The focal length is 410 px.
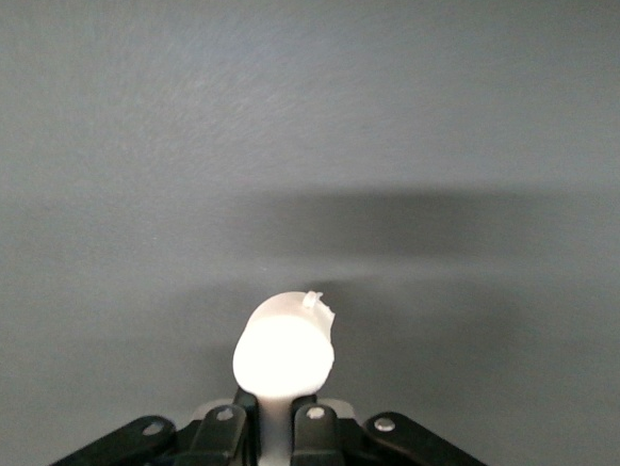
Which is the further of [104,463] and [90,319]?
[90,319]

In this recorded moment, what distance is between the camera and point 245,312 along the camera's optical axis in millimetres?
188

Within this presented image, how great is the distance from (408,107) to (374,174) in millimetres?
30

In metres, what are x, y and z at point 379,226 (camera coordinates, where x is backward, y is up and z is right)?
(-0.178, 0.003, 0.030)

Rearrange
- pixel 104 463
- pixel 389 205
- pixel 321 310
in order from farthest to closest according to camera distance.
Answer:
1. pixel 389 205
2. pixel 321 310
3. pixel 104 463

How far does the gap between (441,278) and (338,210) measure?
0.055 meters

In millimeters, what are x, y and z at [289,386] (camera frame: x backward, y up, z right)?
(-128, -48, -6)

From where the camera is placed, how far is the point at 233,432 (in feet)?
0.358

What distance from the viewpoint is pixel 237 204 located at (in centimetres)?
17.9

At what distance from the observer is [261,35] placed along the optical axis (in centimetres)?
16.7

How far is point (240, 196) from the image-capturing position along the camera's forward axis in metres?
0.179

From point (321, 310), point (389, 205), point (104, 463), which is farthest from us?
point (389, 205)

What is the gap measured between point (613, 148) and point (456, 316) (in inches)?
3.67

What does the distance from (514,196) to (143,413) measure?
0.199 metres

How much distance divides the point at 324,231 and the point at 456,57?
88 mm

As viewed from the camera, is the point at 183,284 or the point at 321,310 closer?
the point at 321,310

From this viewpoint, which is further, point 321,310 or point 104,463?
point 321,310

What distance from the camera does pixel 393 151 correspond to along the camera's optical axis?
0.172 metres

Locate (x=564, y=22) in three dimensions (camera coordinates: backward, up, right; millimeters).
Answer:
(-161, 81, 98)

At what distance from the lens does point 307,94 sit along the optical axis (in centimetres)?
17.0

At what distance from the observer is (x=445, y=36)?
0.538 ft

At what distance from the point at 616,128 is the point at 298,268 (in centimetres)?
14.2

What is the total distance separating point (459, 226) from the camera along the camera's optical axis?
17.7cm
